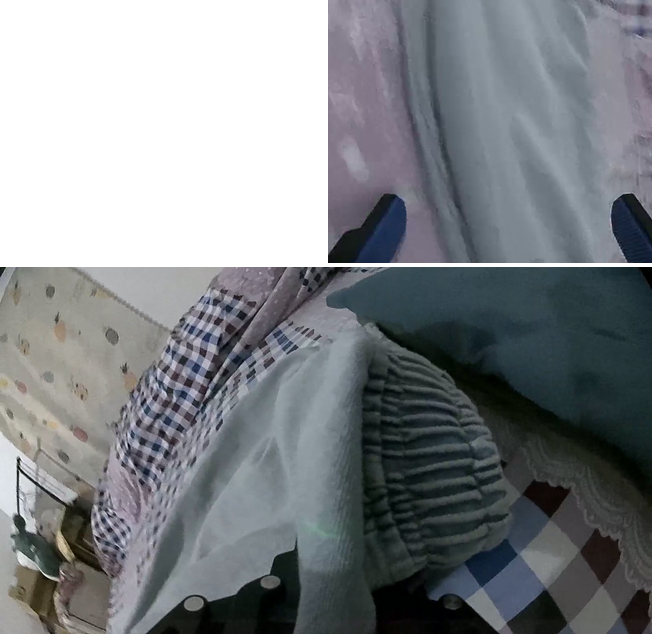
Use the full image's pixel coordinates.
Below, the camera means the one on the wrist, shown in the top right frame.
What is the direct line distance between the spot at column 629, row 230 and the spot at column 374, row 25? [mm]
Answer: Around 123 millimeters.
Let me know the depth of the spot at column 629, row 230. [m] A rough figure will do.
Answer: Roughly 0.10 meters.
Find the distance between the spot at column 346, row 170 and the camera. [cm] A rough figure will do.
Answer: About 11 centimeters.
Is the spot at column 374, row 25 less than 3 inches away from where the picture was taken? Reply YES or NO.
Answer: NO
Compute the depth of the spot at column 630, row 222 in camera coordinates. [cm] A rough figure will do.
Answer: Maybe 10 centimeters.
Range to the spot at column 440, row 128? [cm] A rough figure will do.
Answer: Around 14 centimeters.
